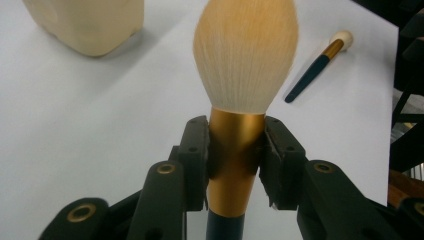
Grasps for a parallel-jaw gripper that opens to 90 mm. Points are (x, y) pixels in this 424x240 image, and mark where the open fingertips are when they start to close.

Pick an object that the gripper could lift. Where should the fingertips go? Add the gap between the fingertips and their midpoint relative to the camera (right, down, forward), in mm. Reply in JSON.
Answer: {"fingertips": [[306, 57], [328, 76]], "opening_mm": 39, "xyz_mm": [141, -72, 290]}

